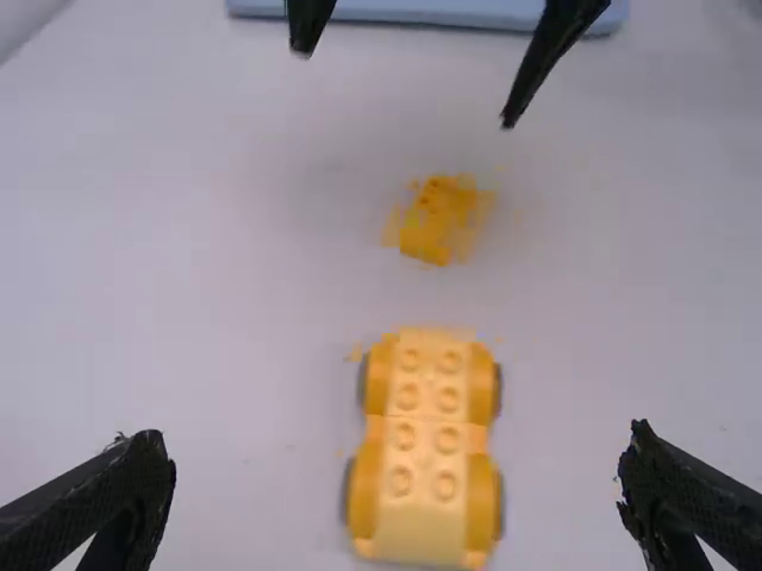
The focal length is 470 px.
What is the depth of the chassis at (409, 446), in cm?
18.4
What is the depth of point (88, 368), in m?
0.239
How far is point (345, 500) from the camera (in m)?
0.198
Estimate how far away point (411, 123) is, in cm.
34.5
